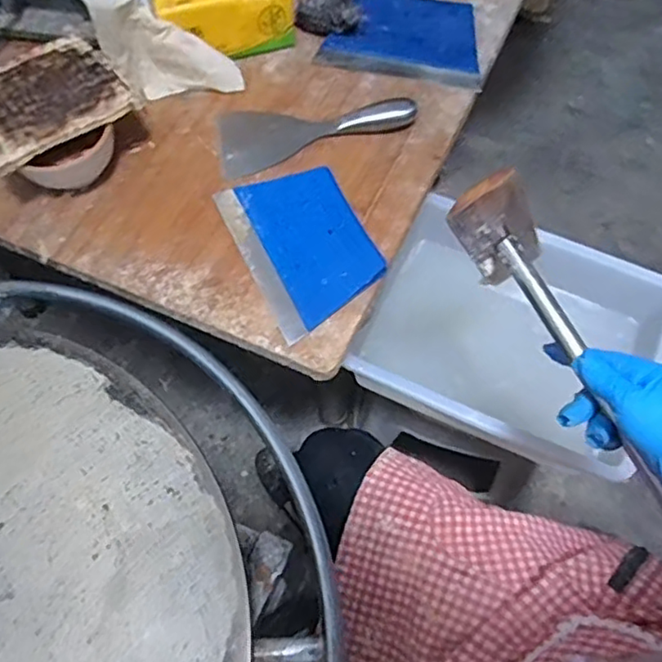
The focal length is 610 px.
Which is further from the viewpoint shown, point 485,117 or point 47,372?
point 485,117

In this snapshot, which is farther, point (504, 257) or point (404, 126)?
point (404, 126)

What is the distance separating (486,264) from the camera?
1.887 ft

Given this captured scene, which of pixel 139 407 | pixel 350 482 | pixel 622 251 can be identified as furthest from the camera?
pixel 622 251

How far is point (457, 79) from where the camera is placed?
755 mm

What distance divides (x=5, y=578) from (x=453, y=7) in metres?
0.772

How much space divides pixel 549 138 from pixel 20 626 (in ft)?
4.651

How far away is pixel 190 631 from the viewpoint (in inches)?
17.71

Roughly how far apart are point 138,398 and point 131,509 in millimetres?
99

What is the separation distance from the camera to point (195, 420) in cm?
116.2

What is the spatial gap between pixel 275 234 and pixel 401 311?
24.4cm

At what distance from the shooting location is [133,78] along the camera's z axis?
732 millimetres

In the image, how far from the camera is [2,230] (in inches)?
25.18

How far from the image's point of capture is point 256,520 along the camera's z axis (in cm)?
103.5

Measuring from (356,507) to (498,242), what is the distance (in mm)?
279

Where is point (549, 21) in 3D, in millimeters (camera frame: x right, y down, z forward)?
(539, -760, 1626)

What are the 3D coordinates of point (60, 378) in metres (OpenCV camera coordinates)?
(-0.245, 0.044, 0.543)

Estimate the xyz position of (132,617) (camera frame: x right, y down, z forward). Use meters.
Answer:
(-0.154, 0.223, 0.451)

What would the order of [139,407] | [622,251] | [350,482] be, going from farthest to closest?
[622,251], [350,482], [139,407]

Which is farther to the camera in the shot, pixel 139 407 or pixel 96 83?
pixel 96 83

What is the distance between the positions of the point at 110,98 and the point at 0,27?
0.877 ft

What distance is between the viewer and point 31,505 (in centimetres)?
49.0

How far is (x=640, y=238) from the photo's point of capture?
53.77 inches
